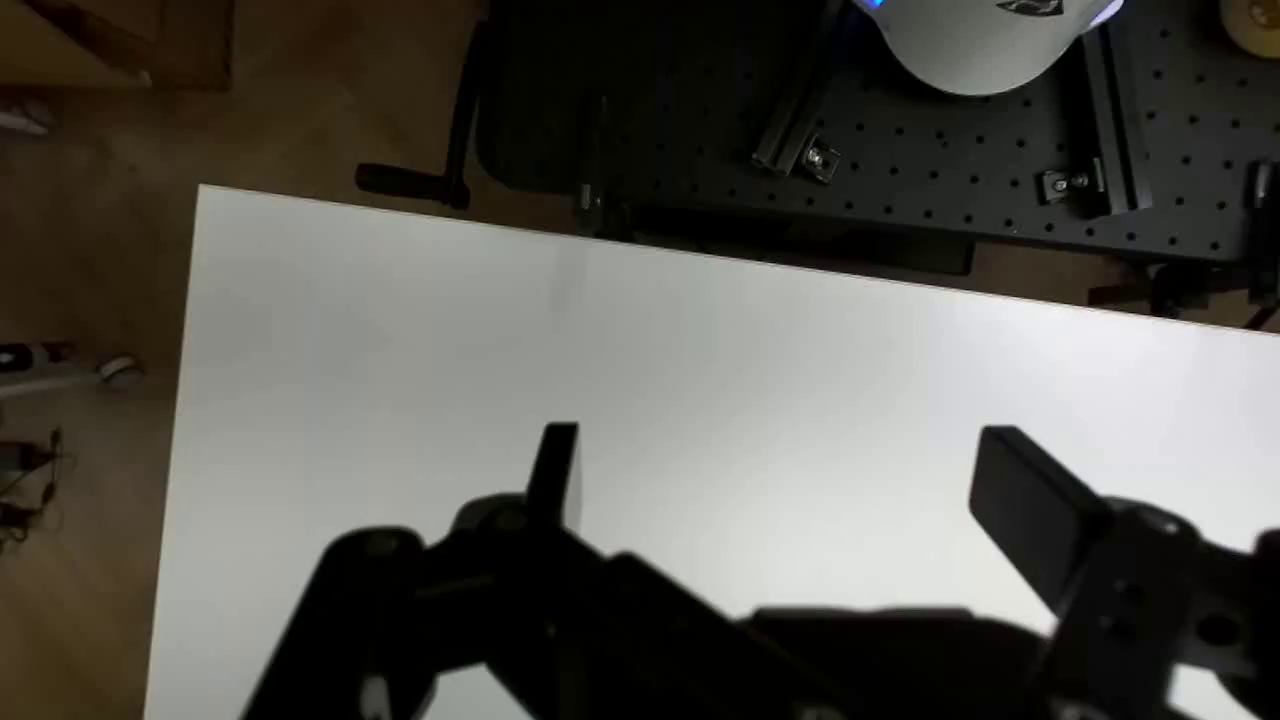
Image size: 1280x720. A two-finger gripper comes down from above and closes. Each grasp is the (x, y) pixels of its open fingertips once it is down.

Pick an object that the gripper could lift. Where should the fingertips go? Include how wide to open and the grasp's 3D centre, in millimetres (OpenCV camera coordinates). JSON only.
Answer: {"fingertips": [[567, 155], [615, 157]], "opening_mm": 39, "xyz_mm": [-43, -171, 604]}

